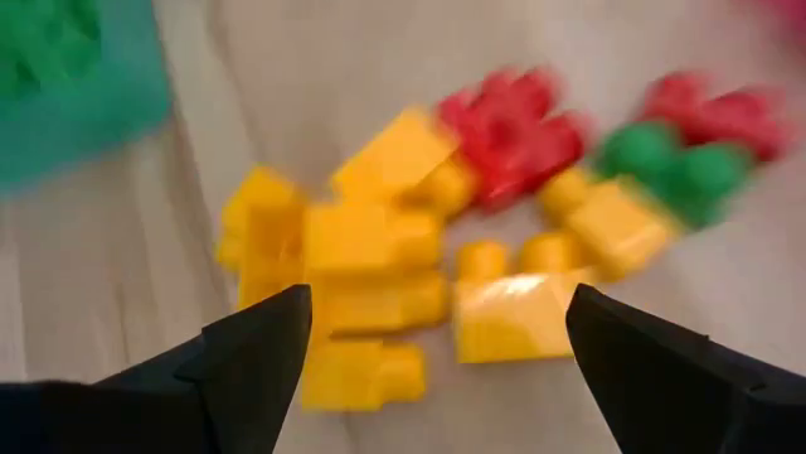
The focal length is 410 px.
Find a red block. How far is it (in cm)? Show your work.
Pixel: (519, 146)
Endpoints: (486, 80), (541, 183)
Size in the image = sqrt((541 - 486)**2 + (183 - 80)**2) = 117 px
True size ~ 6.5 cm
Distance from the camera = focal length * true size / size in the image = 410 * 6.5 / 117 = 22.8 cm
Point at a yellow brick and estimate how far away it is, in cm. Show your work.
Pixel: (382, 175)
Endpoints: (372, 140), (415, 186)
Size in the image = sqrt((415 - 372)**2 + (186 - 140)**2) = 63 px
True size ~ 3.6 cm
Distance from the camera = focal length * true size / size in the image = 410 * 3.6 / 63 = 23.4 cm
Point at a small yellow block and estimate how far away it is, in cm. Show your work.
Pixel: (362, 373)
Endpoints: (362, 341), (362, 410)
Size in the image = 410 - 341 = 69 px
True size ~ 3.1 cm
Distance from the camera = focal length * true size / size in the image = 410 * 3.1 / 69 = 18.4 cm
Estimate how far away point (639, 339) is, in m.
0.078
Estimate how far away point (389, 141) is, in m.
0.222
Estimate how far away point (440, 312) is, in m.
0.202
